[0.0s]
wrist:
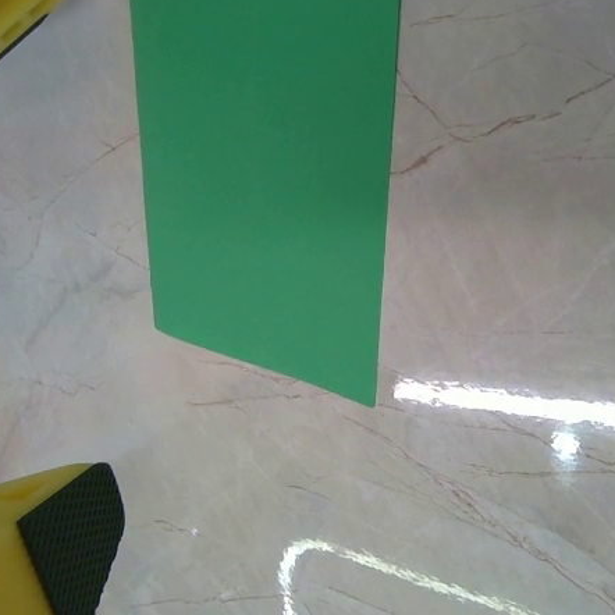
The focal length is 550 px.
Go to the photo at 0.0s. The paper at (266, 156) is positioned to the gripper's left.
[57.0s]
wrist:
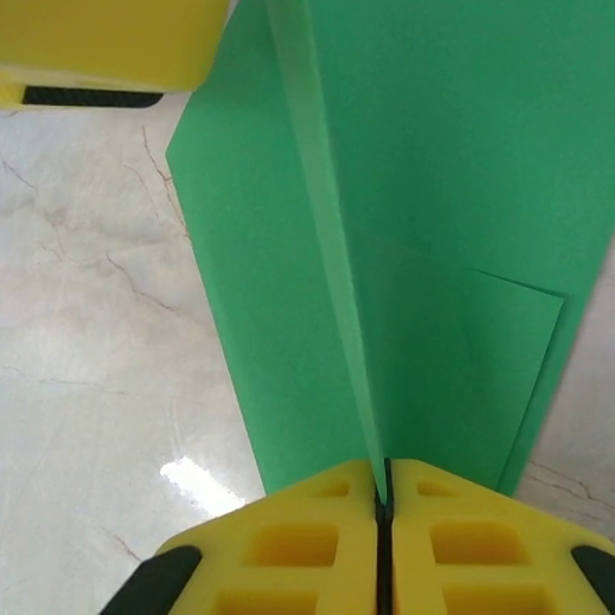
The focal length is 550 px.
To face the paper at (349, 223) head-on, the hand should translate 0.7 cm left and 3.5 cm up.
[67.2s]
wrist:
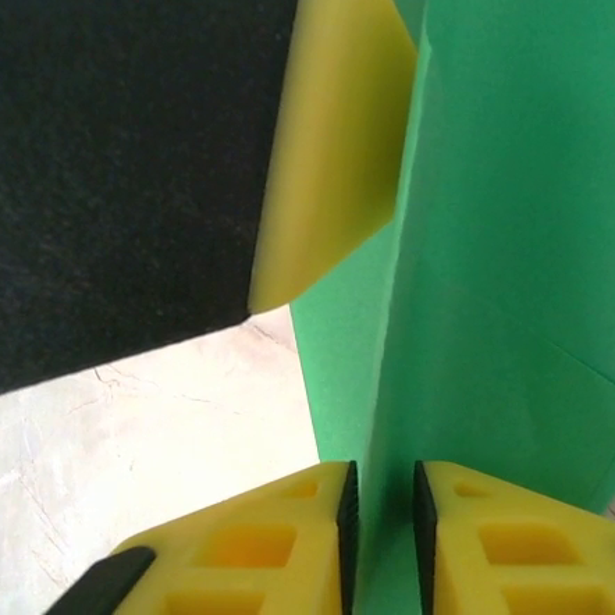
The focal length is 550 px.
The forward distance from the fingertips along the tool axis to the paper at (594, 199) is 1.3 cm.
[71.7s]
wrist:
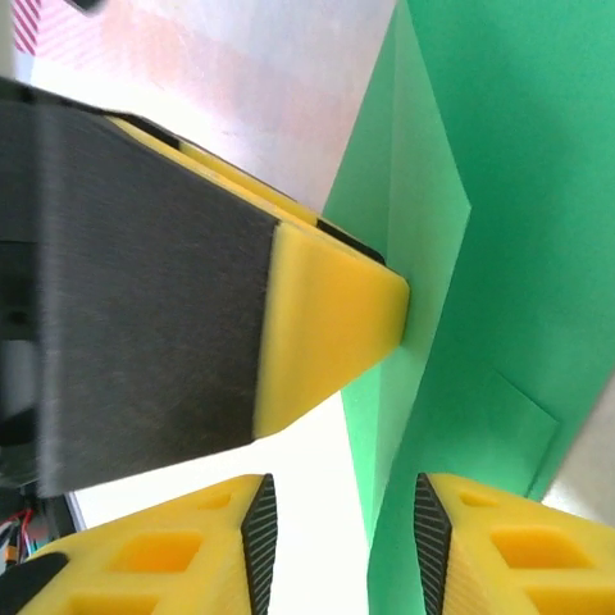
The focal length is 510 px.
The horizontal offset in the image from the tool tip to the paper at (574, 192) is 4.6 cm right.
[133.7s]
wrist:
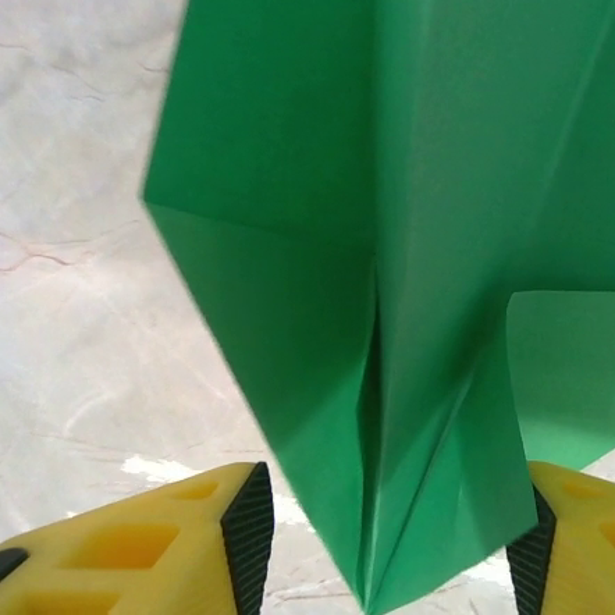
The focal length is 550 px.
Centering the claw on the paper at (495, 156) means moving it 1.7 cm right and 5.2 cm up.
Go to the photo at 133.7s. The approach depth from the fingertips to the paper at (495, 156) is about 2.0 cm.
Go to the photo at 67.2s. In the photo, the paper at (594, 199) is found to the right of the gripper.
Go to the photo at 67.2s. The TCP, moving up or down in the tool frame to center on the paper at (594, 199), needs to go 4.7 cm up.
